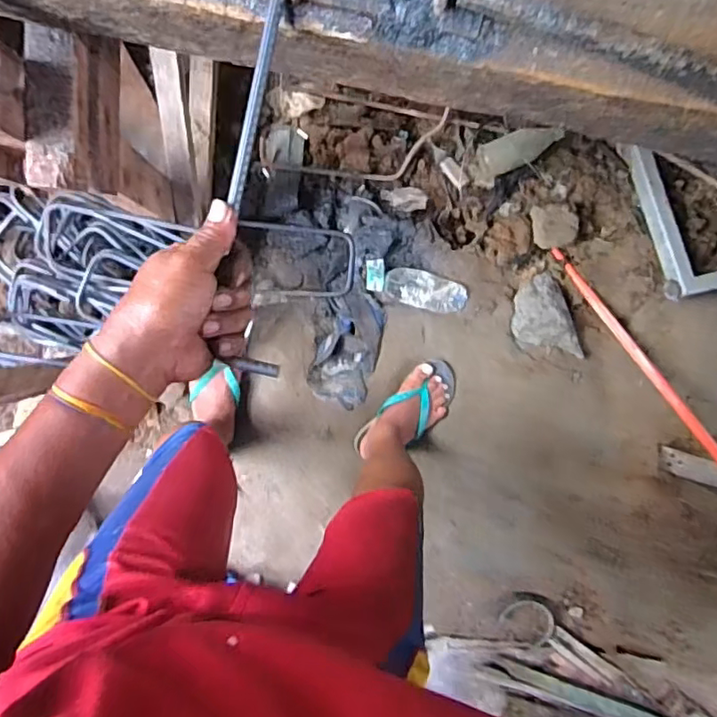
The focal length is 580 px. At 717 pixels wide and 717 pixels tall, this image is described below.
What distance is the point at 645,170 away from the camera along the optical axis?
1167mm

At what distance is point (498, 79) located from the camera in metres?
0.430

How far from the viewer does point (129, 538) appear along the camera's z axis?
60.2 centimetres

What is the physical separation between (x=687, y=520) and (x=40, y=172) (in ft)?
4.064

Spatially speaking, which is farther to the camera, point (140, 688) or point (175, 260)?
point (175, 260)

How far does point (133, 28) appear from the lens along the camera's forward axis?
481 mm

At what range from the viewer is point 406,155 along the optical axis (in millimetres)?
1276

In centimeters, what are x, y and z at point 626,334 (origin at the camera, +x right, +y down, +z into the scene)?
(54.4, -4.8, 118.3)

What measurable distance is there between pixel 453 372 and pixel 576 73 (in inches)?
33.31

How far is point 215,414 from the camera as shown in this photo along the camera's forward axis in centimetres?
117.9

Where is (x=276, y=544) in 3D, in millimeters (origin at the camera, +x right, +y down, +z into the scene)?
(-182, 412, 1290)

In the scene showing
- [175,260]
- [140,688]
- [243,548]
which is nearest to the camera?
[140,688]

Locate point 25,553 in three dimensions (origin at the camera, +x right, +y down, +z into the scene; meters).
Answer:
(-0.199, 0.116, 0.348)

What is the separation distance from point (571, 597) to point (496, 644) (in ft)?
0.643

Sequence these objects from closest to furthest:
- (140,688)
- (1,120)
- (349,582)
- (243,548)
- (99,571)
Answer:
(140,688), (1,120), (99,571), (349,582), (243,548)

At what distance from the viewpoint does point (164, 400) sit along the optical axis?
124.8cm

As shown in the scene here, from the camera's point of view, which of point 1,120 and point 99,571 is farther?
point 99,571

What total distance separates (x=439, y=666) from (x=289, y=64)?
1.243 meters

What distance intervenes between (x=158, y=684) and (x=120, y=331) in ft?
0.683

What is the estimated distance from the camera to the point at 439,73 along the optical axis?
44.4 centimetres

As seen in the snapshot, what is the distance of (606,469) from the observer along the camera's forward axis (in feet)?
3.909

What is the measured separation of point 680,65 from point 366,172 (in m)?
0.936

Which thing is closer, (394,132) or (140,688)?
(140,688)
